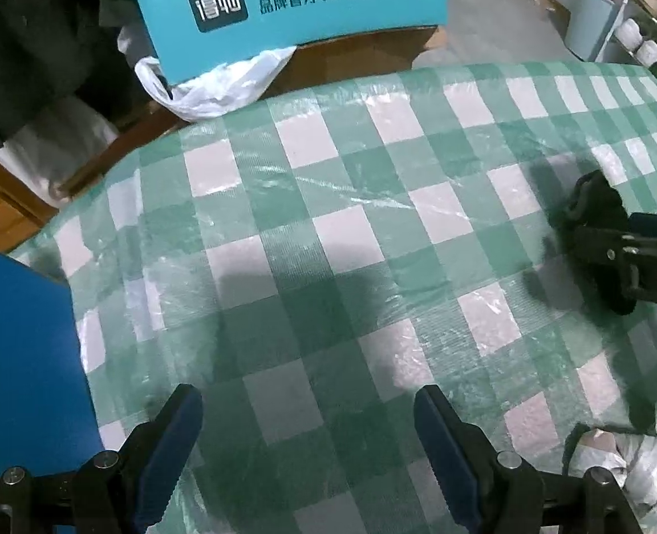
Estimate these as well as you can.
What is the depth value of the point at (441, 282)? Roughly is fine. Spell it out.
seven inches
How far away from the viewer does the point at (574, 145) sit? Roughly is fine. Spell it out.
nine inches
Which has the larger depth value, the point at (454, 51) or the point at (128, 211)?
the point at (454, 51)
